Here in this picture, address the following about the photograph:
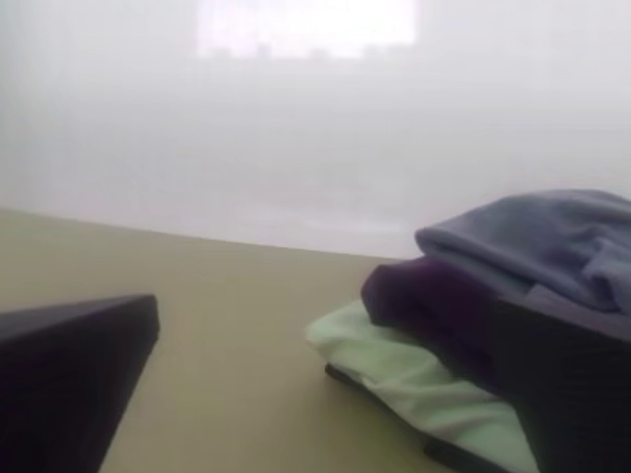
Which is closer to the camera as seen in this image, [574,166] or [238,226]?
[574,166]

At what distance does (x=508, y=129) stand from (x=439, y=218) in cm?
14.2

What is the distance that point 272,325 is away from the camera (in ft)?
1.377

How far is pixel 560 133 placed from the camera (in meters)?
0.596

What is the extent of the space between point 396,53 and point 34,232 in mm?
501

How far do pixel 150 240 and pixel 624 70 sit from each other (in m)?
0.606

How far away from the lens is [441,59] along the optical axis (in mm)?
607

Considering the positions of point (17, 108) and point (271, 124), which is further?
point (17, 108)

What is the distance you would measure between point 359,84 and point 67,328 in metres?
0.610

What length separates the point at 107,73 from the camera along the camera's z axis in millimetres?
719

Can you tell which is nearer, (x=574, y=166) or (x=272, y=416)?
(x=272, y=416)

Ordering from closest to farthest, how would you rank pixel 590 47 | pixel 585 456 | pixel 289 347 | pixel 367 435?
pixel 585 456, pixel 367 435, pixel 289 347, pixel 590 47

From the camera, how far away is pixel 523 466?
8.90 inches

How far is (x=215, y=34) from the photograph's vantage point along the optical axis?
0.664m

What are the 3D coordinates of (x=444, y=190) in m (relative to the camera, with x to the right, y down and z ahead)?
(0.162, -0.056, 0.651)

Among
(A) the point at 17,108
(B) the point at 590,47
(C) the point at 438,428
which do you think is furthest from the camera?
(A) the point at 17,108

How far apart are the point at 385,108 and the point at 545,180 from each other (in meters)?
0.220

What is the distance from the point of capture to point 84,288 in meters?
0.458

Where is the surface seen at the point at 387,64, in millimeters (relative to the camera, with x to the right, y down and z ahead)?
(88, -211, 624)

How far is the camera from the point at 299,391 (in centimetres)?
33.6

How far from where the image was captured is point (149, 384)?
33.2 cm

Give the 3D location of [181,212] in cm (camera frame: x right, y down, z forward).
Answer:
(-19.3, -3.2, 75.3)

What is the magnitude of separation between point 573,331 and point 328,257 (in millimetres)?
486
